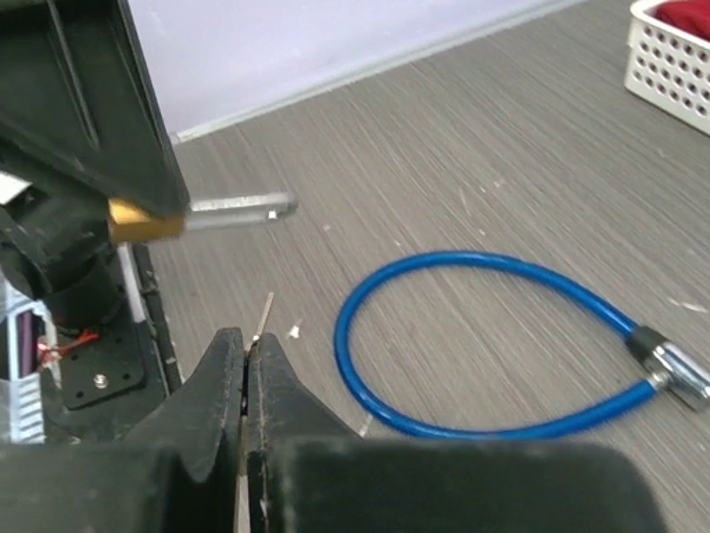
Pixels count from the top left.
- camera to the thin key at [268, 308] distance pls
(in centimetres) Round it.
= 51
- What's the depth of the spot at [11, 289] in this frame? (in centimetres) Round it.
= 55
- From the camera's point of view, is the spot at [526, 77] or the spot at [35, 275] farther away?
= spot at [526, 77]
